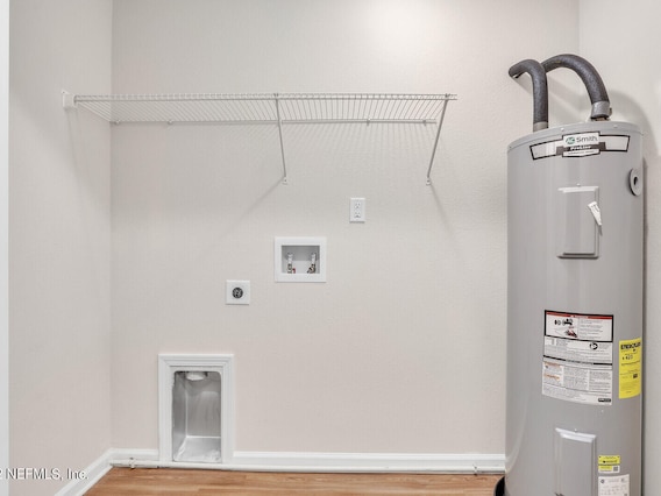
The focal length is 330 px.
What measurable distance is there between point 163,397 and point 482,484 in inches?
60.3

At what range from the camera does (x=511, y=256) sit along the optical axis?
4.16 ft

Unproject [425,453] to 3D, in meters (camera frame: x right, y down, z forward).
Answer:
(0.45, 0.98, 1.58)

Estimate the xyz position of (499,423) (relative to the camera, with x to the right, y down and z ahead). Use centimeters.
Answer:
(80, 83, 157)

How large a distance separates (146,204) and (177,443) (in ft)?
3.87

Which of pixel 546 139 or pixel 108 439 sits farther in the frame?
pixel 108 439

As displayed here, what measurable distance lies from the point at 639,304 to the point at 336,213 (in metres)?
1.16

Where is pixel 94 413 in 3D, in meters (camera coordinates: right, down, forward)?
(-1.07, 0.75, 1.51)

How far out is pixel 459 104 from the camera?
61.8 inches

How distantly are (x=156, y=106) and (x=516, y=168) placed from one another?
5.21 ft

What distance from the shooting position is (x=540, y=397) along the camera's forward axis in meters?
1.14

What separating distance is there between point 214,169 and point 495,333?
5.11 feet

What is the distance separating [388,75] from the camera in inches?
62.1

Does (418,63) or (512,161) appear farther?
(418,63)

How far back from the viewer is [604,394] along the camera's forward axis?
1.06 m

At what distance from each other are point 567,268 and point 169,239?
1649 millimetres

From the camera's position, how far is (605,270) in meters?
1.06

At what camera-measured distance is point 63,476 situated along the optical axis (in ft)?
4.39

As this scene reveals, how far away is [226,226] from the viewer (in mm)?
1606

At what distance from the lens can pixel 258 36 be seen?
1.58 m

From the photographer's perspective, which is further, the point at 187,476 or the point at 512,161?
the point at 187,476
